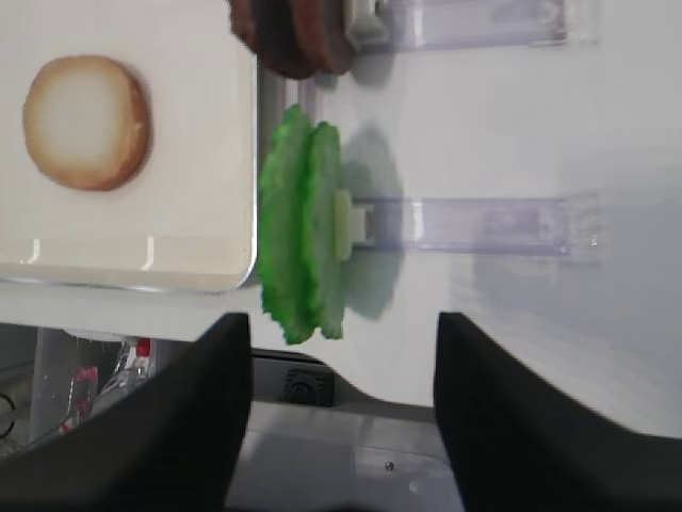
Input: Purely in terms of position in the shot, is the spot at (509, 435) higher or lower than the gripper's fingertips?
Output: lower
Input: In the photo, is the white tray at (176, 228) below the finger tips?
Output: no
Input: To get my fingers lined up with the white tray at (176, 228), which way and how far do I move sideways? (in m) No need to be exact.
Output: 0.11 metres left
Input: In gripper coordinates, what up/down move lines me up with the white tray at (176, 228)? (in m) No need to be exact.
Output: 0.06 metres down
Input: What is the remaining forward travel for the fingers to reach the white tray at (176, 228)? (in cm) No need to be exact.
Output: about 23 centimetres
